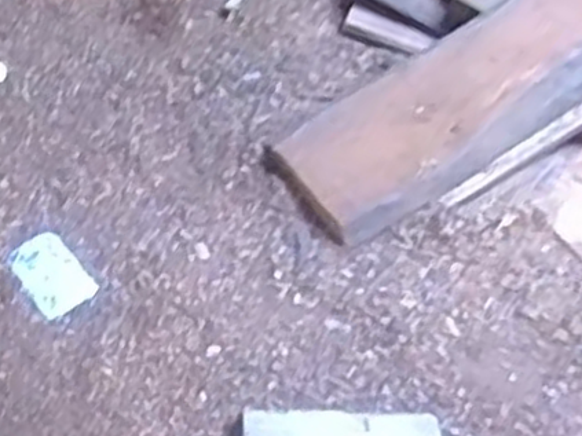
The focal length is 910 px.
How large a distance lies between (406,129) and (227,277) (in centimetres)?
35.0

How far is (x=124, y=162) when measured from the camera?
1404mm

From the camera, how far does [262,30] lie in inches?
65.97

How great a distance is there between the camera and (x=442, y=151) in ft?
4.778

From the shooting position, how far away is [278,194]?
1431mm

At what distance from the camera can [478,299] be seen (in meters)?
1.435

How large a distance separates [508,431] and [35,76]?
2.923ft

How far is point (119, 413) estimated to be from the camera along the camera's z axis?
3.801 feet

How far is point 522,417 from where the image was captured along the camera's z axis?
133.4cm

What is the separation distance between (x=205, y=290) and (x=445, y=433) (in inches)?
14.23

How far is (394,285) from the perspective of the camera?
1.395 meters

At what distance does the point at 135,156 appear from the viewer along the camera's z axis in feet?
4.650

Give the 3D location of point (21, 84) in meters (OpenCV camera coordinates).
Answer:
(-0.441, -0.224, 1.466)

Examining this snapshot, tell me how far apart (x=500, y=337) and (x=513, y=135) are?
0.321 metres

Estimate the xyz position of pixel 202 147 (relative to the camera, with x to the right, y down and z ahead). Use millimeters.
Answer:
(-141, -111, 1458)

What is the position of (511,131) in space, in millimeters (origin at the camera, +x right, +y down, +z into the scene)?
(316, -128, 1527)
